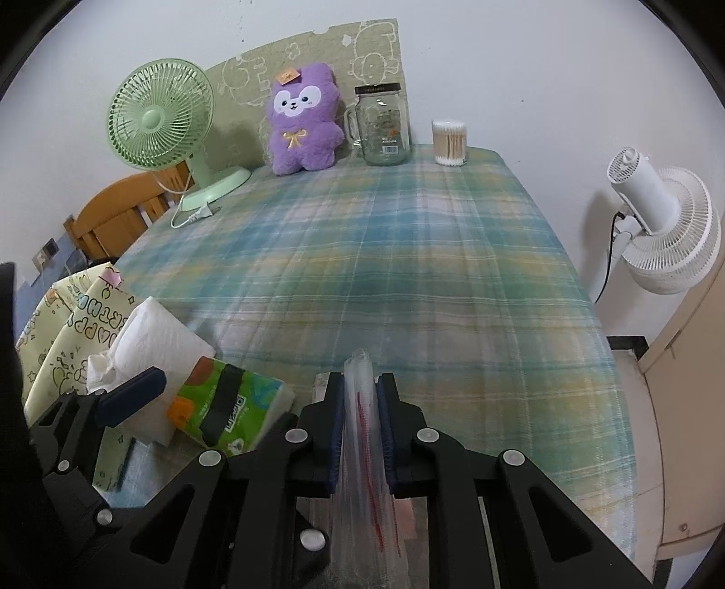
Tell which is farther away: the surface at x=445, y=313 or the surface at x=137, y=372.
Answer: The surface at x=445, y=313
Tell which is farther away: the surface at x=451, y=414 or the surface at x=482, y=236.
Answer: The surface at x=482, y=236
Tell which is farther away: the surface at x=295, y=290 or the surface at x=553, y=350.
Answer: The surface at x=295, y=290
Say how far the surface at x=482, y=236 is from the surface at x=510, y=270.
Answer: 54 mm
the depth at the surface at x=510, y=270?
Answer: 210 mm
